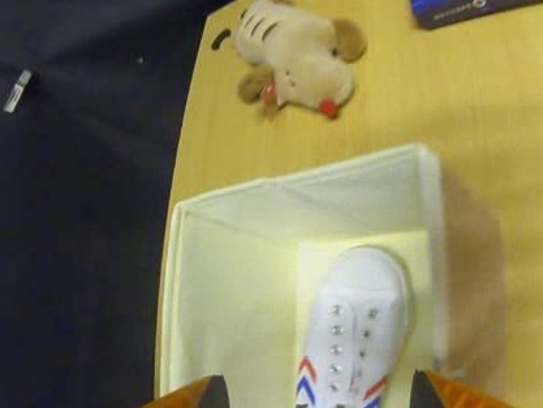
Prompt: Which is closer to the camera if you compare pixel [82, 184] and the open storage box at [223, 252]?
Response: the open storage box at [223, 252]

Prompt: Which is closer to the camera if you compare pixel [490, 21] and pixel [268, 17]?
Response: pixel [490, 21]

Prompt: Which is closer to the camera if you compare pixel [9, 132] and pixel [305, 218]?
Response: pixel [305, 218]

